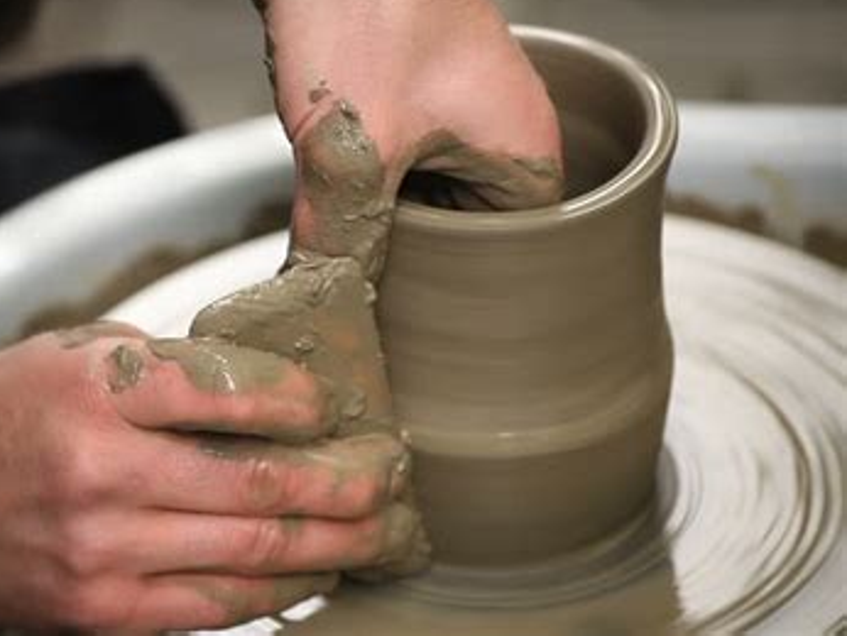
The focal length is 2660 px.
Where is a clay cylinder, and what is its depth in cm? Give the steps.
Location: (542, 329)
Endpoints: (488, 563), (600, 45)
Span in pixels = √((600 − 488)² + (563 − 45)²) = 530 px
Actual span ≈ 17.0 cm
Distance = focal length × actual span ÷ span in pixels = 2660 × 17.0 ÷ 530 = 85.3 cm
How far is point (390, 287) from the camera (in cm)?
84.3
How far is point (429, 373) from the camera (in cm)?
85.0
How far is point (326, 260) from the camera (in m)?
0.828
